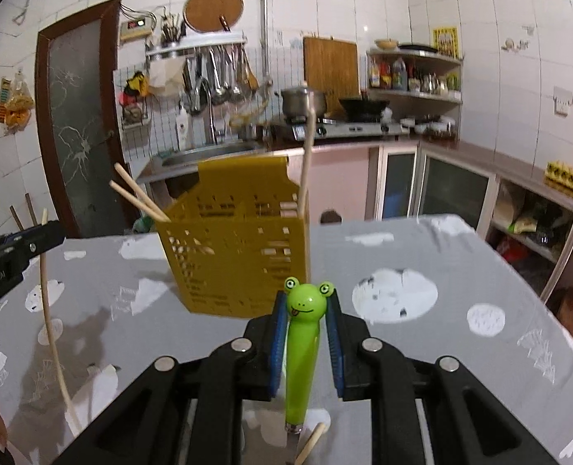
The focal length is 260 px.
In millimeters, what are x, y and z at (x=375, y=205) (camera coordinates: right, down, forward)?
(514, -158, 1418)

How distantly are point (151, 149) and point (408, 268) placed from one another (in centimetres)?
151.0

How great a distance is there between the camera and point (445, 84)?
1.345 m

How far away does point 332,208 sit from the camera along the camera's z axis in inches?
54.04

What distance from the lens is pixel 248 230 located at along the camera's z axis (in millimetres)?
222

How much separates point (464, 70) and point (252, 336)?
2120mm

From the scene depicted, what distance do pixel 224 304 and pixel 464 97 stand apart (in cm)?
203.0

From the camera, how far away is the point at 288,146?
1.135m

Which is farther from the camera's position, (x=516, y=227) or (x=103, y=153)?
(x=103, y=153)

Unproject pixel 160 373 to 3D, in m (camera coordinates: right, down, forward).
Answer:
(-0.037, 0.040, 0.059)

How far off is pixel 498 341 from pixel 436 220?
0.287 metres

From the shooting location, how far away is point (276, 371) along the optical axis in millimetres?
72

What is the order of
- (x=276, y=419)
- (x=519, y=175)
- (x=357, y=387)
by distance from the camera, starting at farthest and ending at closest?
(x=519, y=175)
(x=276, y=419)
(x=357, y=387)

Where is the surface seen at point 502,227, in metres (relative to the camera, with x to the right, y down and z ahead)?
(1.099, -0.024, 0.958)

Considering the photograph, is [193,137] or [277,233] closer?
[277,233]

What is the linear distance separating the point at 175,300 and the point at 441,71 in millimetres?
2135

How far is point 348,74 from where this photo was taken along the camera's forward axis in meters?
1.520

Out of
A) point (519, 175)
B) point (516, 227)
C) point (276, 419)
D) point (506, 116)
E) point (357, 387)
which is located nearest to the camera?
point (357, 387)

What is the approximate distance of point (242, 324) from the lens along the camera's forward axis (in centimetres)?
27.3

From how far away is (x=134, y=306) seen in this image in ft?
0.965

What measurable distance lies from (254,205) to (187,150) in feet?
4.002

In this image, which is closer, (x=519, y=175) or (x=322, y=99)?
(x=519, y=175)

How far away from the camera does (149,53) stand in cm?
97.9
